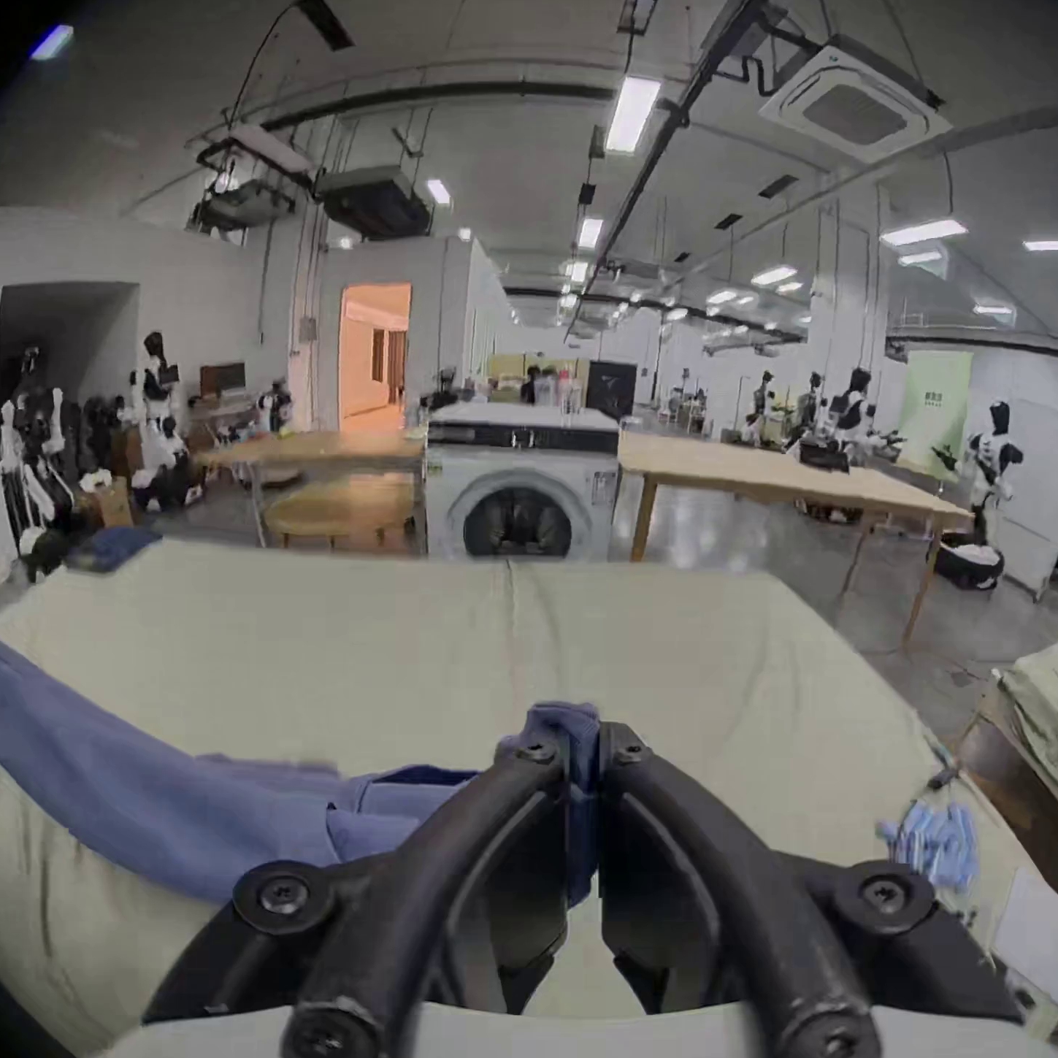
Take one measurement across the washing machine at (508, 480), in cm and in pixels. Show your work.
Physical span ≈ 58.7 cm
Edge pixels: (425, 479), (618, 482)
Apparent span = √((618 − 425)² + (482 − 479)²) = 193 px
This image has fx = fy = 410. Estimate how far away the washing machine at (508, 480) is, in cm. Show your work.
Depth = focal length × physical span / apparent span = 410 × 58.7 / 193 = 124.7 cm
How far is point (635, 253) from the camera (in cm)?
754.9
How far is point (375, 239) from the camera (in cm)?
440.6
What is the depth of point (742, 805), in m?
0.372
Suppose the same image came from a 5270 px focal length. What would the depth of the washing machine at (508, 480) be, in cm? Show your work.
Depth = focal length × physical span / apparent span = 5270 × 58.7 / 193 = 1602.8 cm
